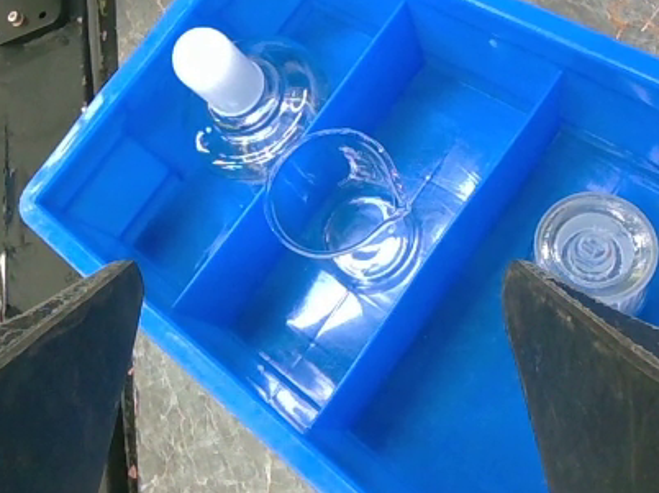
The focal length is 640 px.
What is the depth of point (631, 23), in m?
0.332
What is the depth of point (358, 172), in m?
0.326
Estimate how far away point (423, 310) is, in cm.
29.1
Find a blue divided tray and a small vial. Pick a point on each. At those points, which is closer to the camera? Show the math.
Blue divided tray: at (504, 108), depth: about 32.7 cm
Small vial: at (595, 239), depth: about 21.0 cm
Compare the depths: 21.0 < 32.7
Closer to the camera: small vial
